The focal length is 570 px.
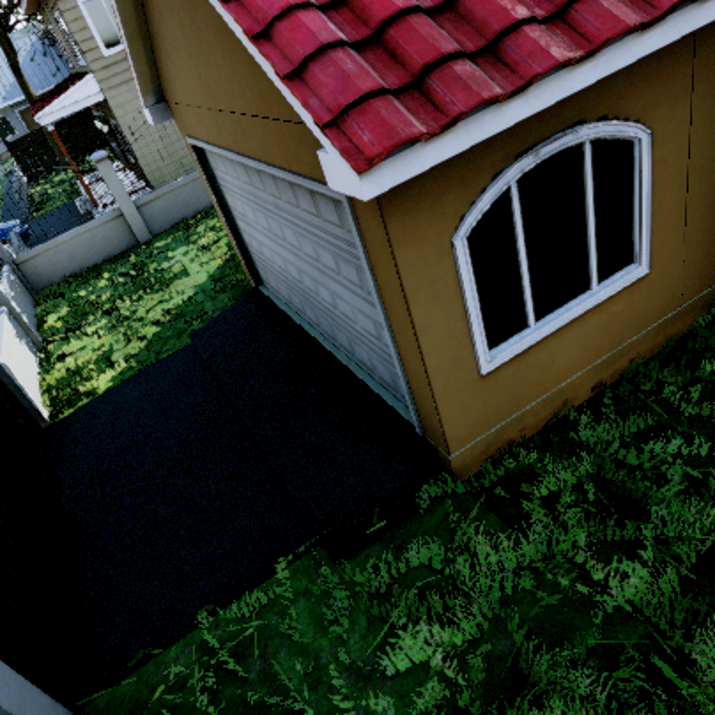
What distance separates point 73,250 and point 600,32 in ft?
46.2

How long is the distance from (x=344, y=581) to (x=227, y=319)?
550 centimetres

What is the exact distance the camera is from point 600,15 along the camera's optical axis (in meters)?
3.64

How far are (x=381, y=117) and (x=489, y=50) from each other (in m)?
0.93

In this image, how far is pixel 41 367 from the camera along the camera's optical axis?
1104cm

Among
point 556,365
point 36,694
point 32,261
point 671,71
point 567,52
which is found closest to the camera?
point 567,52

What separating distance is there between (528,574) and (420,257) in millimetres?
2611

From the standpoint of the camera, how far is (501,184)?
4332 mm

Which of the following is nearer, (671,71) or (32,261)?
(671,71)

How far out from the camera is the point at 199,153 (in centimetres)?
847

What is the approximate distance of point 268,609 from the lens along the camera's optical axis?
198 inches

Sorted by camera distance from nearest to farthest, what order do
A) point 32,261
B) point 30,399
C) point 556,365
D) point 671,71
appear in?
point 671,71, point 556,365, point 30,399, point 32,261

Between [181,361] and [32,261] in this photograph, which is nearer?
[181,361]

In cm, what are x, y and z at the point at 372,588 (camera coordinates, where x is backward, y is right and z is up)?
(-480, 12, -200)

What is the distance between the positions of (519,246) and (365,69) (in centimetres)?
198

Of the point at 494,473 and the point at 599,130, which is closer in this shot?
the point at 599,130

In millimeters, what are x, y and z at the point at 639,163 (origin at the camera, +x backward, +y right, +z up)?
(-4945, 2354, 1609)

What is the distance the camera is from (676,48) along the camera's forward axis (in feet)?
15.2

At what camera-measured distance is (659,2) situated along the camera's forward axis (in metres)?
3.78

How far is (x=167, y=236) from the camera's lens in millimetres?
14969

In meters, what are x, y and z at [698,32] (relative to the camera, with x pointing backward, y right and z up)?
(-4.68, 2.65, 2.52)

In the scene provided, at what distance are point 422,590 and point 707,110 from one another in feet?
15.6

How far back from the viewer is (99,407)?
895 centimetres
